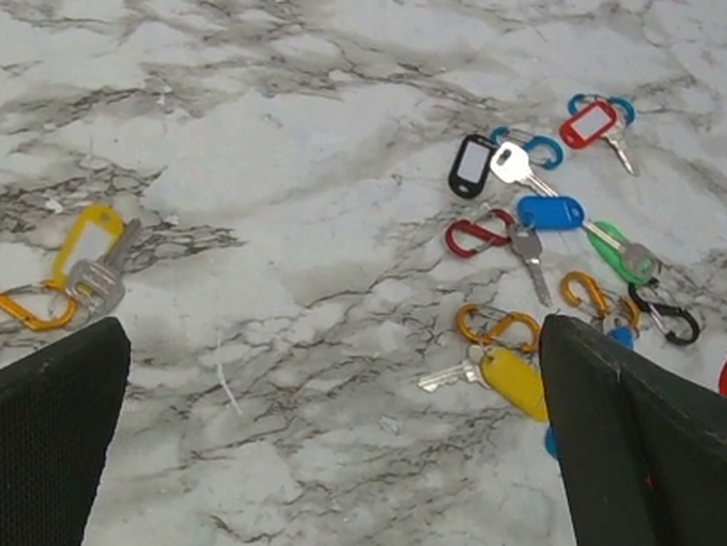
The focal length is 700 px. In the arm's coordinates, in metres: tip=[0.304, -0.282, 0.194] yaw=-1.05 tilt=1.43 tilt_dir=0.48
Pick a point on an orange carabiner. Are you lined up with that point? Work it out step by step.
Orange carabiner: at (507, 317)
Where the gripper would land if lowered straight down: (212, 504)
Offset right in the picture: about 0.147 m
Offset up in the picture: about 0.105 m
Picture right, in the arm's axes = (cos(yaw), sin(yaw)) = (cos(-1.05), sin(-1.05)) = (0.498, -0.867)
Picture up, in the arm's axes = (-sin(yaw), cos(yaw)) = (0.867, 0.498)
Move = offset right * picture right + offset up * picture up = 0.147 * (0.498, -0.867) + 0.105 * (0.867, 0.498) = (0.164, -0.075) m
New position = tip + move = (0.304, -0.282) + (0.164, -0.075) = (0.468, -0.357) m
Distance to move = sqrt(0.164^2 + (-0.075)^2) = 0.180 m
Lined up (within 0.02 m)? 0.180 >= 0.02, so no
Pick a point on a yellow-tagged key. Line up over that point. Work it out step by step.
Yellow-tagged key: at (97, 228)
Where the gripper would land if lowered straight down: (212, 504)
Offset right in the picture: about -0.069 m
Offset up in the picture: about 0.119 m
Picture right, in the arm's axes = (cos(yaw), sin(yaw)) = (cos(-1.05), sin(-1.05)) = (0.498, -0.867)
Picture up, in the arm's axes = (-sin(yaw), cos(yaw)) = (0.867, 0.498)
Move = offset right * picture right + offset up * picture up = -0.069 * (0.498, -0.867) + 0.119 * (0.867, 0.498) = (0.069, 0.119) m
New position = tip + move = (0.304, -0.282) + (0.069, 0.119) = (0.373, -0.163) m
Distance to move = sqrt(0.069^2 + 0.119^2) = 0.138 m
Already lined up (within 0.02 m)? 0.138 >= 0.02, so no
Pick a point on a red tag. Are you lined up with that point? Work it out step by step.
Red tag: at (595, 119)
Where the gripper would land if lowered straight down: (212, 504)
Offset right in the picture: about 0.230 m
Offset up in the picture: about 0.265 m
Picture right, in the arm's axes = (cos(yaw), sin(yaw)) = (cos(-1.05), sin(-1.05)) = (0.498, -0.867)
Picture up, in the arm's axes = (-sin(yaw), cos(yaw)) = (0.867, 0.498)
Move = offset right * picture right + offset up * picture up = 0.230 * (0.498, -0.867) + 0.265 * (0.867, 0.498) = (0.344, -0.067) m
New position = tip + move = (0.304, -0.282) + (0.344, -0.067) = (0.648, -0.349) m
Distance to move = sqrt(0.344^2 + (-0.067)^2) = 0.350 m
Lined up (within 0.02 m)? 0.350 >= 0.02, so no
